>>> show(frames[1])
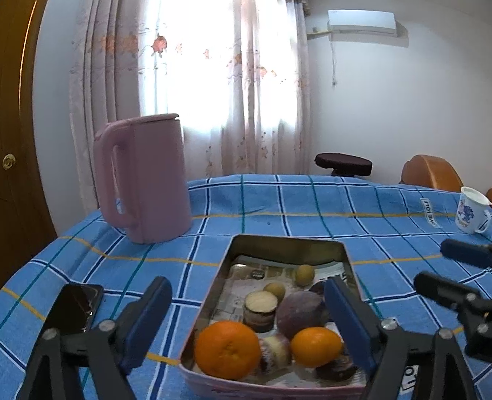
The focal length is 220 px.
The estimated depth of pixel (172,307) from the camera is 22.0 cm.
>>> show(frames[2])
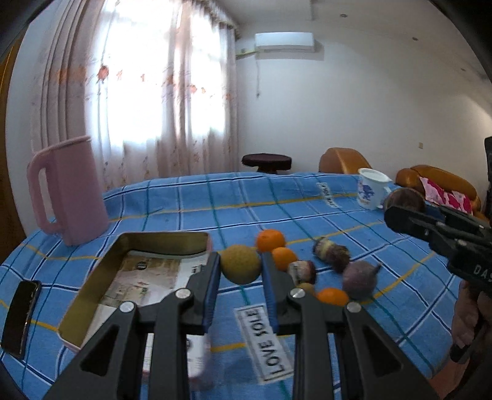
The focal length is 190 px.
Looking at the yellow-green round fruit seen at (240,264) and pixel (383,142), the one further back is pixel (383,142).
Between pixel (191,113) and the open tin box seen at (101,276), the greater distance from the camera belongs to pixel (191,113).
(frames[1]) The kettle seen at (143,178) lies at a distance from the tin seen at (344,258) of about 31.2 cm.
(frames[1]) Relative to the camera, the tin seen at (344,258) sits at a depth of 25.0 cm.
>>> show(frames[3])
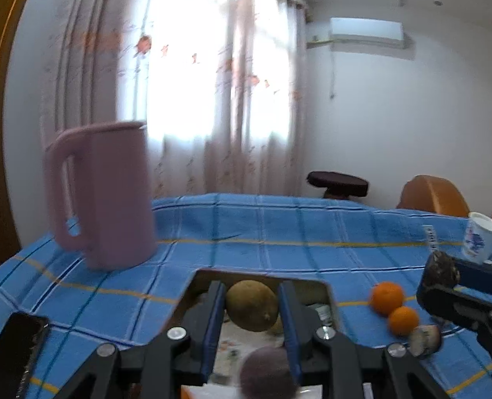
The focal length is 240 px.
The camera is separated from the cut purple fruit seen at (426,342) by 15.2 cm.
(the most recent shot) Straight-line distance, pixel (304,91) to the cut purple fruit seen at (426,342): 253.3 cm.
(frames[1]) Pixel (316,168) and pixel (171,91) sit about 196.3 cm from each other.
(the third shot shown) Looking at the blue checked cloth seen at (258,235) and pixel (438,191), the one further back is pixel (438,191).
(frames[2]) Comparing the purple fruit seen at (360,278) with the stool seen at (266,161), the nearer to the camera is the purple fruit.
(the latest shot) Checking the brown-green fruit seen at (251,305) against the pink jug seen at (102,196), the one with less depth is the brown-green fruit.
